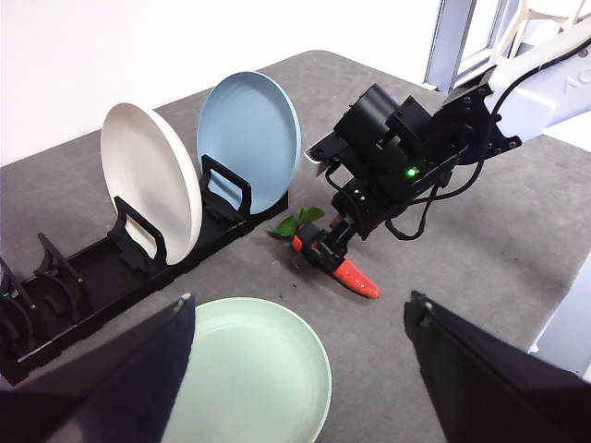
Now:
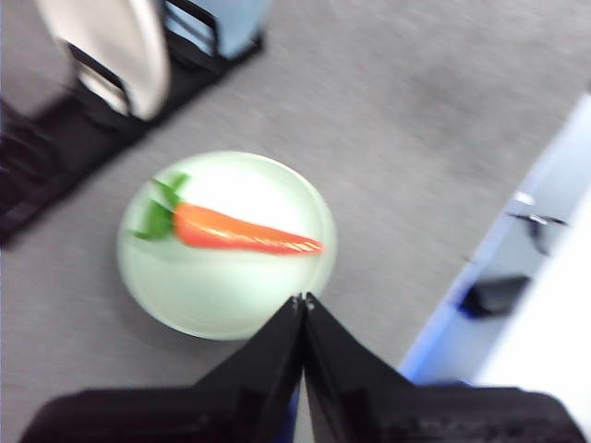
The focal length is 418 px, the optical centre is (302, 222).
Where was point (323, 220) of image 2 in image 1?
[331, 373]
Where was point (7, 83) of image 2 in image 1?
[58, 226]
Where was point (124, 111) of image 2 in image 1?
[155, 257]
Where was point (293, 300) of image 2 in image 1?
on the gripper
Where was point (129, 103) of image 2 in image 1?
[162, 251]
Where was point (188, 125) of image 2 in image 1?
[212, 271]
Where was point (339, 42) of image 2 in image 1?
hidden
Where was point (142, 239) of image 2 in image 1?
hidden
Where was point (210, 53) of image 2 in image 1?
[238, 209]
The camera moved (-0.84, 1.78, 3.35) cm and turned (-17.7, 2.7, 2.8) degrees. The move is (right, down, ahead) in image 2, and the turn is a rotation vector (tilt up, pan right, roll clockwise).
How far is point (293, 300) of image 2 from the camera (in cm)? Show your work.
Match in image 1: it moves with the camera, so can't triangulate
Depth ≈ 12.3 cm
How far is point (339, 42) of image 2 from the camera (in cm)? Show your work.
Match in image 1: hidden, so can't triangulate
Depth ≈ 58.6 cm
